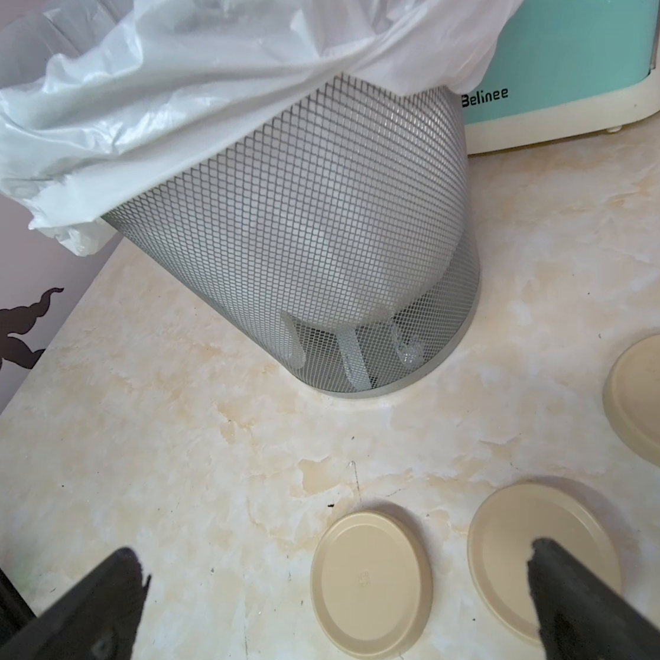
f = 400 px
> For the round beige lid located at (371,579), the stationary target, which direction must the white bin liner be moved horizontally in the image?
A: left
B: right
B
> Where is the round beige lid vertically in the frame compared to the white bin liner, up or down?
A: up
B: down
B
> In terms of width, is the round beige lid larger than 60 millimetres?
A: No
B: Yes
B
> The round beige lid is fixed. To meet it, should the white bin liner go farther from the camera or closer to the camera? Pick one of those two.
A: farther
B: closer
A
